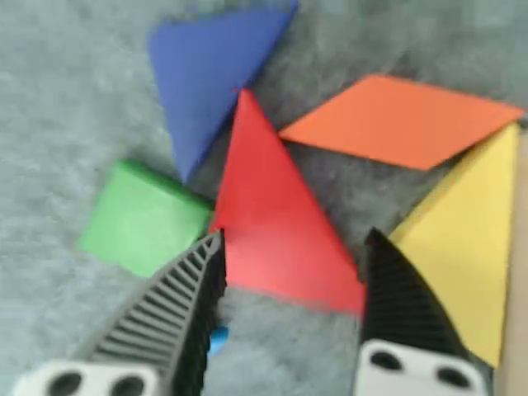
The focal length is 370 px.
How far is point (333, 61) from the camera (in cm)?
11.1
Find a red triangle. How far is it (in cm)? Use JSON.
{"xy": [276, 227], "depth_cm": 11.8}
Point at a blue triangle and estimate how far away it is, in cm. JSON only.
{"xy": [207, 67], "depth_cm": 10.7}
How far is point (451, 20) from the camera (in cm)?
10.9
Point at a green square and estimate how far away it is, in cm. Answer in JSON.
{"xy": [141, 218], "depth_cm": 12.0}
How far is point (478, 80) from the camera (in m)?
0.114
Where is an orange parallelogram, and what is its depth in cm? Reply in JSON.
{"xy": [400, 120], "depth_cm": 10.8}
